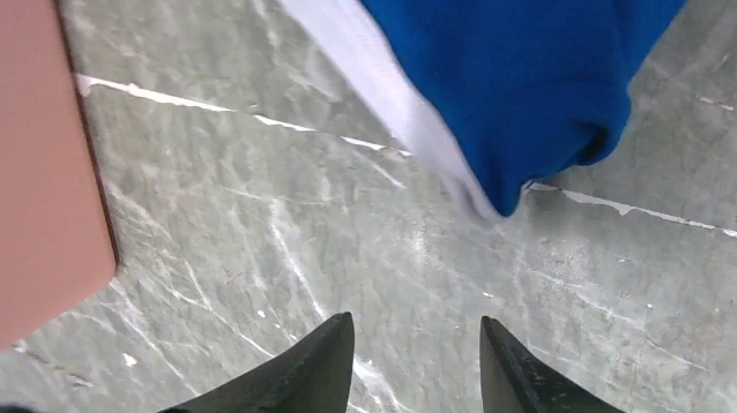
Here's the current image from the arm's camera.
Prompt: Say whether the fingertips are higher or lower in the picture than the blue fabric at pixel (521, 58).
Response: Lower

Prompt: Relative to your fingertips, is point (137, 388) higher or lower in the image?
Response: Lower

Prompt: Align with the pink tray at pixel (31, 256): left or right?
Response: Left

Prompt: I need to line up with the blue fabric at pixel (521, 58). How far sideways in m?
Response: Right: 0.026 m

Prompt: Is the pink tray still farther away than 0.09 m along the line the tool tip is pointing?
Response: No

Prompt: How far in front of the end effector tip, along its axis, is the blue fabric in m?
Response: Around 0.036 m

